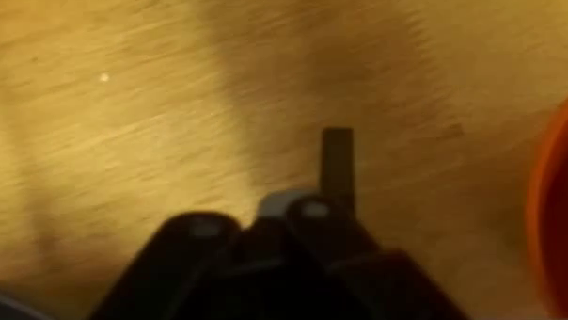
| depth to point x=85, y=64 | 23.3 cm |
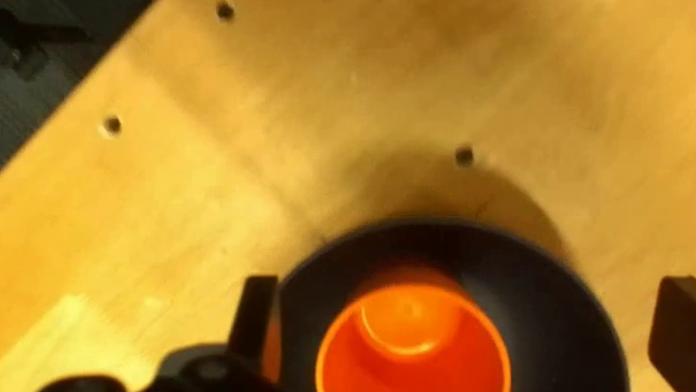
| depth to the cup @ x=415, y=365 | 35.6 cm |
